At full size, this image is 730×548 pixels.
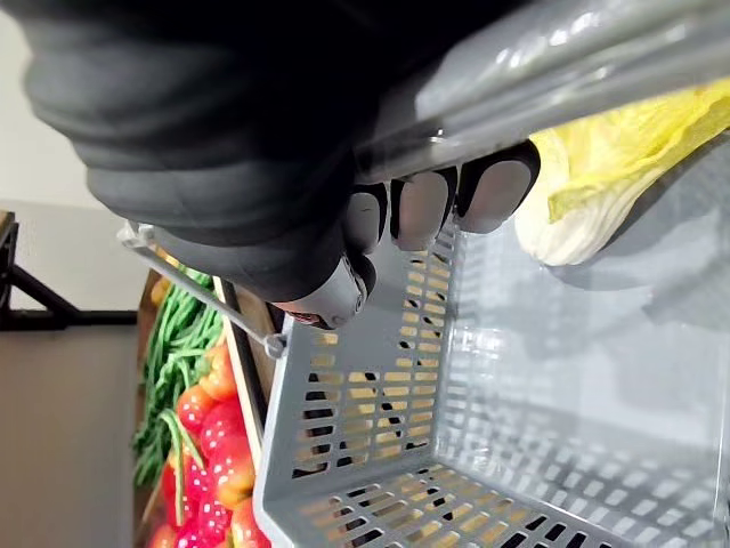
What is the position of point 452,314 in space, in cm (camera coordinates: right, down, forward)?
(9.0, 2.6, 31.8)

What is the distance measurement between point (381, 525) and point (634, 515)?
6.24 inches

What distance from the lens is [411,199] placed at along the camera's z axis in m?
0.098

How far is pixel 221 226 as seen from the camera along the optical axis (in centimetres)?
6.2

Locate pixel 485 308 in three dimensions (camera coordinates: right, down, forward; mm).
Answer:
(112, 19, 296)

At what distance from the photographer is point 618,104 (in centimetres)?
5.0

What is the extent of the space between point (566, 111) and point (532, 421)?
27.0 cm

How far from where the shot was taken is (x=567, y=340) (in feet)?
0.822

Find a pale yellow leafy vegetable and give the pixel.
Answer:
[605, 170]

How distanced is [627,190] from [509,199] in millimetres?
144

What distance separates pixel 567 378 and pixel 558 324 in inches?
1.53

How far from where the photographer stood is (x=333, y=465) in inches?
10.50

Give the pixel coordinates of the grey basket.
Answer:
[375, 457]

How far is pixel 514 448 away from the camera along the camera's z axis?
272 mm

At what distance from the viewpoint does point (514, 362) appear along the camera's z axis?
11.20 inches

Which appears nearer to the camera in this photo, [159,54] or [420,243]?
[159,54]

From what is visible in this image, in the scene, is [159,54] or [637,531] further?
[637,531]

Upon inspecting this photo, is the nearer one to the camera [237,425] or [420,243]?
[420,243]

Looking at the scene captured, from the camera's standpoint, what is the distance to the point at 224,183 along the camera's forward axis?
0.184 feet
